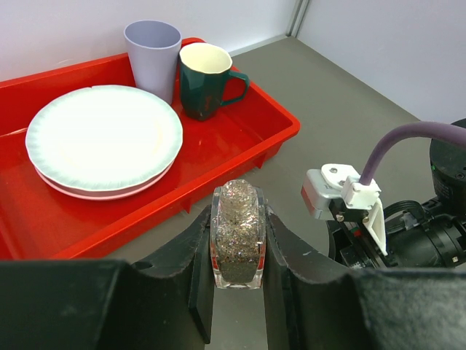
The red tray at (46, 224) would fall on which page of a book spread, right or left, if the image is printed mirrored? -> right
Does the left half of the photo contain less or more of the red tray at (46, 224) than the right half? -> more
